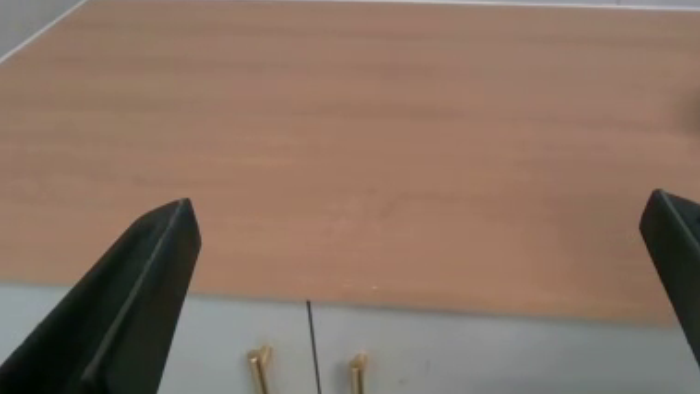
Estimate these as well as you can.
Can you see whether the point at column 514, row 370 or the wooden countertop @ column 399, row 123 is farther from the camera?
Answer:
The wooden countertop @ column 399, row 123.
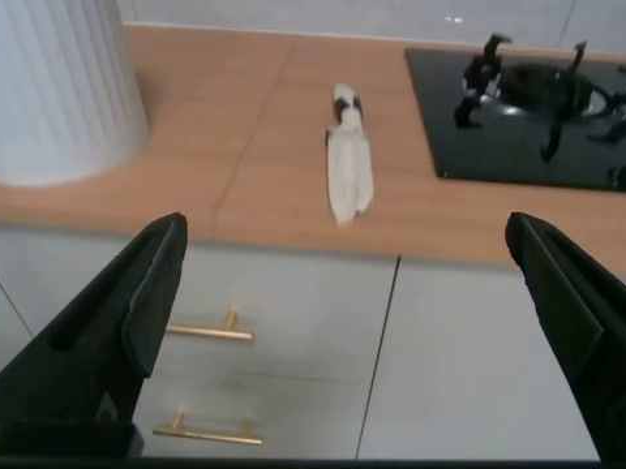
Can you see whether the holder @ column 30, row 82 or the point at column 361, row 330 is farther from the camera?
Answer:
The point at column 361, row 330.
